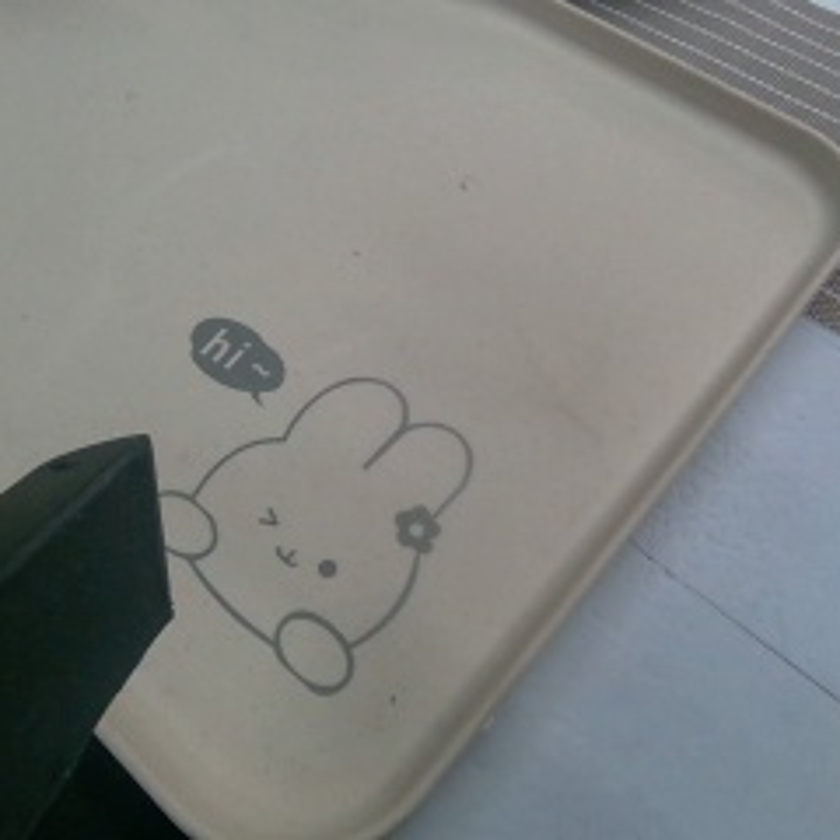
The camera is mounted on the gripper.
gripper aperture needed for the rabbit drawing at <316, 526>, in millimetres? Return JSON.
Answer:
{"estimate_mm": 64}
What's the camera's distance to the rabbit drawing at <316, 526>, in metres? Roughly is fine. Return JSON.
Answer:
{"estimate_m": 0.19}
